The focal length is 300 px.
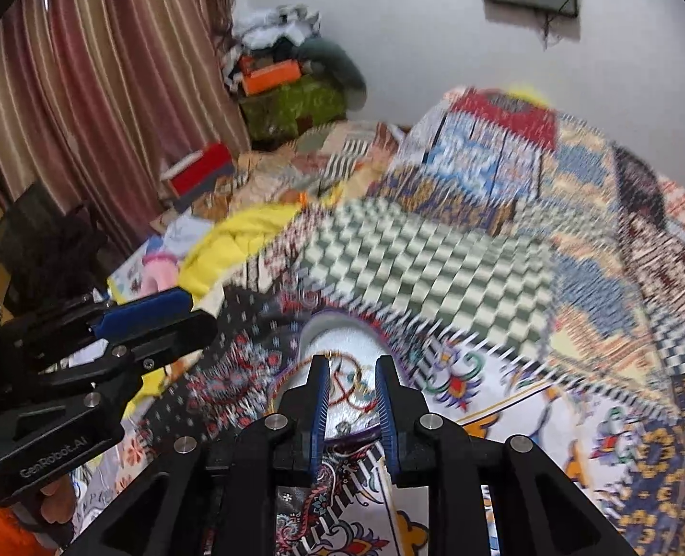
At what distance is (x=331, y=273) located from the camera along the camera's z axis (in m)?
0.289

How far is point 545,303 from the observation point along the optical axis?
20.6cm

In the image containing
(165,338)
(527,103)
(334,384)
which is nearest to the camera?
(165,338)

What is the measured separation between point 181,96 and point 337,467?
1.836m

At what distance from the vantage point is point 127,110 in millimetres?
1073

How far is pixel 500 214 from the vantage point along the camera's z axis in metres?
0.388

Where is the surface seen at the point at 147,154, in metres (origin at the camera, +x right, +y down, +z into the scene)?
(-1.075, -0.696, 1.273)

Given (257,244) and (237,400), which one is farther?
(257,244)

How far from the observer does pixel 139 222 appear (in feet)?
4.389

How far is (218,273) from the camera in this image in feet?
1.374

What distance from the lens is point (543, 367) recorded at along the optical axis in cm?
17.3

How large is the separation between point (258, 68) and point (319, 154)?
754 mm

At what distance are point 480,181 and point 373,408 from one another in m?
0.430

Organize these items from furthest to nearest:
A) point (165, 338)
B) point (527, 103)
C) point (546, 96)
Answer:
point (546, 96)
point (527, 103)
point (165, 338)

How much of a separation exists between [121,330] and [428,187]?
0.457 metres

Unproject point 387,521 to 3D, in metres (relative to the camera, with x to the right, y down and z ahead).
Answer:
(0.029, 0.159, 0.144)

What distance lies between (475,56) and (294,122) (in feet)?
3.085

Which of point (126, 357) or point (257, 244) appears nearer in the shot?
point (126, 357)

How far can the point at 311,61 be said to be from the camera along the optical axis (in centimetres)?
119.9

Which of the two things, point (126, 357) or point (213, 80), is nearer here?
point (126, 357)

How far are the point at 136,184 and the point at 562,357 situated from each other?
5.813 ft

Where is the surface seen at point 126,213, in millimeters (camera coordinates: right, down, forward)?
(-1165, -362, 1262)

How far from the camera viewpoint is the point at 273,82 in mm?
1181
